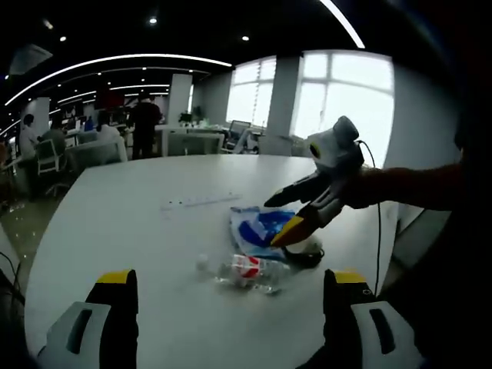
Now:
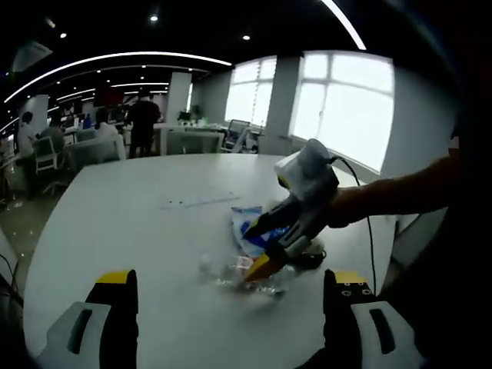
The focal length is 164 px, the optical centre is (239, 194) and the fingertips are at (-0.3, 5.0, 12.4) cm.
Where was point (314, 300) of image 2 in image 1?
[314, 300]
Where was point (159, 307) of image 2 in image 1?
[158, 306]
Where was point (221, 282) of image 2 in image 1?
[218, 280]
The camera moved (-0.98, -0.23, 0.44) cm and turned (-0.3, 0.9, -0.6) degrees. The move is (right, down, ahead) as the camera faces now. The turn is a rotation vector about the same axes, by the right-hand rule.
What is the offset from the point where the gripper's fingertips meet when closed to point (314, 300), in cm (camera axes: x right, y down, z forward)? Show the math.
Match in image 1: (314, 300)
Lens distortion: too large to triangulate
Depth by eye ≈ 24.1 cm
Right of the camera ≈ 14.6 cm
Down from the camera ≈ 20.6 cm
From the fingertips = (right, down, depth) - fingertips = (14.6, 20.6, 24.1) - (-0.3, 5.0, 12.4) = (14.9, 15.6, 11.7) cm
Would closing now pinch that exact spot? no
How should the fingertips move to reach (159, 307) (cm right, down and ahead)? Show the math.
Match in image 1: (158, 306)
Lens distortion: too large to triangulate
Depth by eye ≈ 20.2 cm
Right of the camera ≈ -13.5 cm
Down from the camera ≈ 19.3 cm
From the fingertips = (right, down, depth) - fingertips = (-13.5, 19.3, 20.2) - (-0.3, 5.0, 12.4) = (-13.2, 14.3, 7.8) cm
Would closing now pinch that exact spot? no
